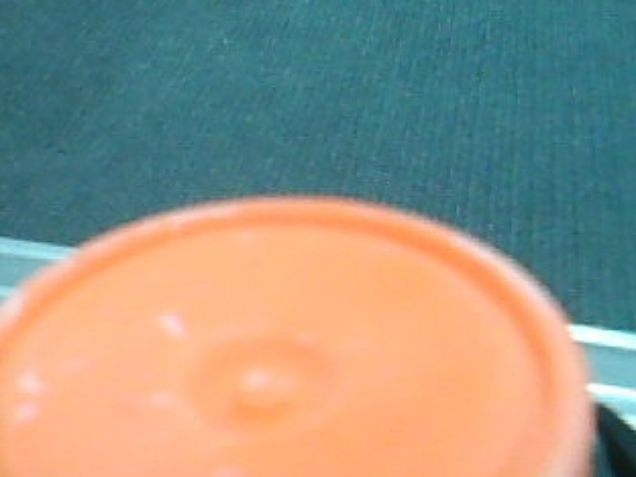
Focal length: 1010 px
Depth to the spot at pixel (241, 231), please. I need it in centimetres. 9.1 cm
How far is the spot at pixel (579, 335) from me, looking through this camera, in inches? 7.5 in
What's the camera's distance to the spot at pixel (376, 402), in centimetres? 7.6 cm
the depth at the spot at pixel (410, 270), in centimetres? 8.7 cm
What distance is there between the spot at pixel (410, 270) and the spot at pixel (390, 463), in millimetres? 20 mm
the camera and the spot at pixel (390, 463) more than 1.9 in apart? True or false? true
